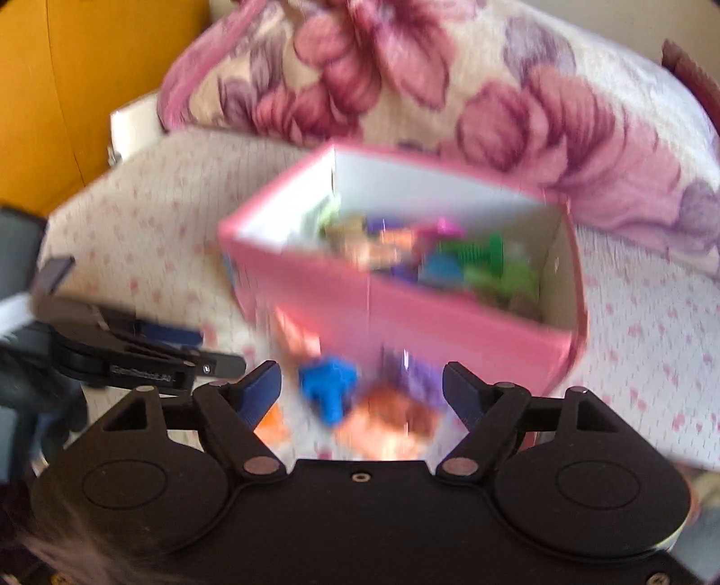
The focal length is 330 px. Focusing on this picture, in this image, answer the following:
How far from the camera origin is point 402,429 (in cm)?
22.9

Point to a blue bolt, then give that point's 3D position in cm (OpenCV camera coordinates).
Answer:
(329, 383), at (-2.4, 6.8, 24.1)

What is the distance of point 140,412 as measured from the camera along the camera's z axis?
7.2 cm

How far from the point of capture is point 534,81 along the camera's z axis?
1.181ft

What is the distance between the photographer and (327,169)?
37.8cm

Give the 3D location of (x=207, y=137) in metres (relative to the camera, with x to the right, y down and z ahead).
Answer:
(-0.379, -0.379, 0.695)

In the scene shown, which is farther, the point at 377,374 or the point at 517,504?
the point at 377,374

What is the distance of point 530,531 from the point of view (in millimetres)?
37

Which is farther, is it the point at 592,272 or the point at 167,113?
the point at 167,113

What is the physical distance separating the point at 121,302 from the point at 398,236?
1.096 ft

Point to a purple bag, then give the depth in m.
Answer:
(414, 374), 0.239 m

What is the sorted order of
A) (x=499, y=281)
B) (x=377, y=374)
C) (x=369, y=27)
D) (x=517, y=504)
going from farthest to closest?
1. (x=369, y=27)
2. (x=499, y=281)
3. (x=377, y=374)
4. (x=517, y=504)

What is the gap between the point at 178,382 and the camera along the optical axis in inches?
6.32

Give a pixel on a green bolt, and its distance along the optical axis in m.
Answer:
(486, 252), 0.316 m

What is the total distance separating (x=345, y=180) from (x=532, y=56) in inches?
13.89

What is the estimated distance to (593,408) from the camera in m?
0.071

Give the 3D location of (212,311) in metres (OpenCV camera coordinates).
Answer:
(-0.155, 0.020, 0.322)

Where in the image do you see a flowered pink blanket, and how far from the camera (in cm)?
[450, 90], 40.9 cm

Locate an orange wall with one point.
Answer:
[68,90]

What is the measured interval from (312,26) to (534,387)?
0.653 meters

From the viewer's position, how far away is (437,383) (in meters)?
0.233

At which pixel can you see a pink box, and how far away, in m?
(405, 324), 0.219 m

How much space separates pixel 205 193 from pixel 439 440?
0.500m
